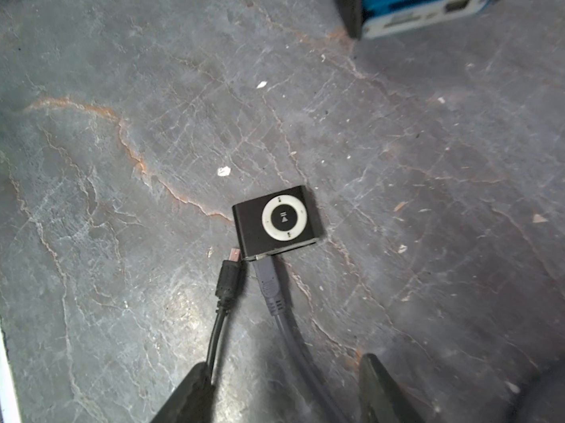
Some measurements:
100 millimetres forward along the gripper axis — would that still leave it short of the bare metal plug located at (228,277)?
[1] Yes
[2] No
[2] No
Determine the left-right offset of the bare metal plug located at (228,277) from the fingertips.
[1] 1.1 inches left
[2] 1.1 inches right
[1] 1.1 inches left
